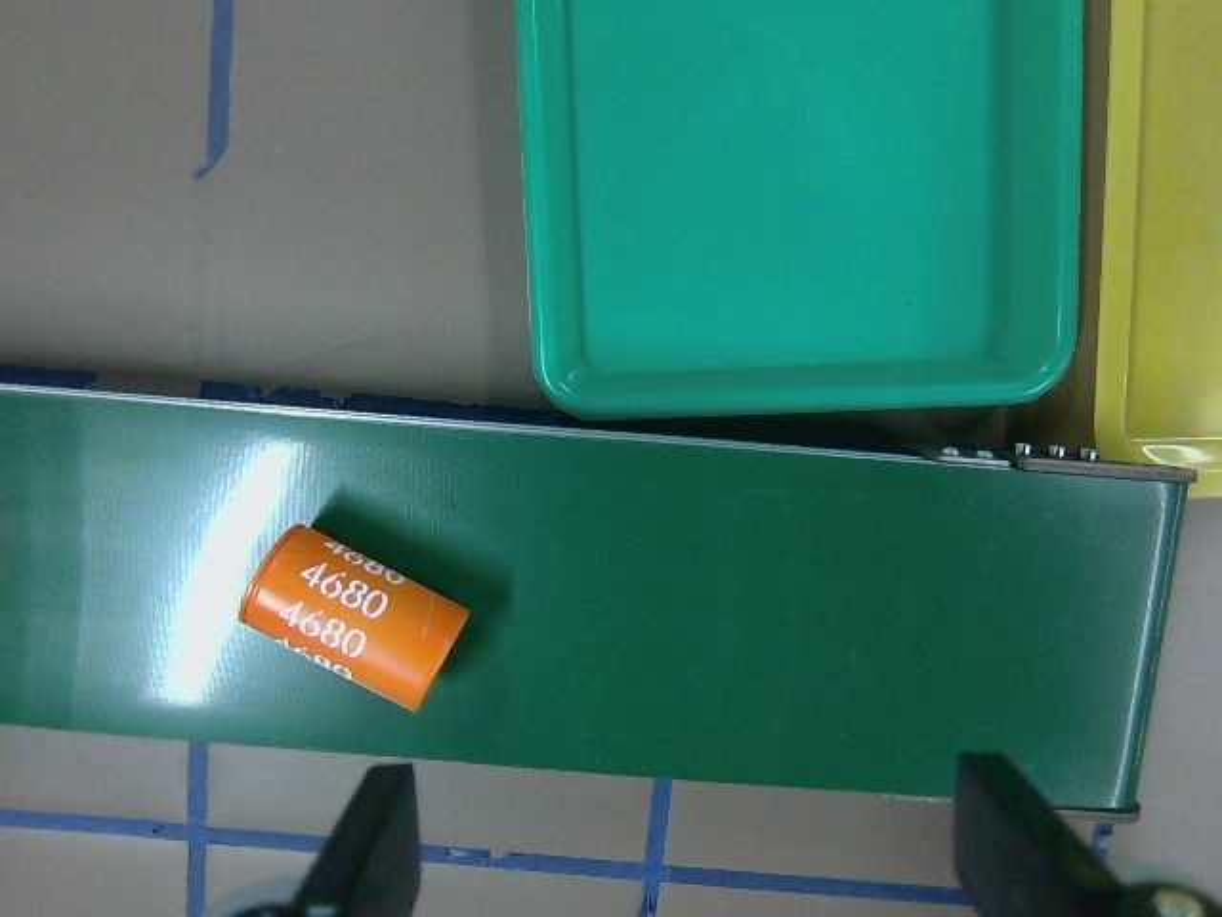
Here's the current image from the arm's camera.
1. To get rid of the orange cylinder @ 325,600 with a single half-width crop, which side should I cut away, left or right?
Left.
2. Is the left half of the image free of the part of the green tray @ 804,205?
Yes.
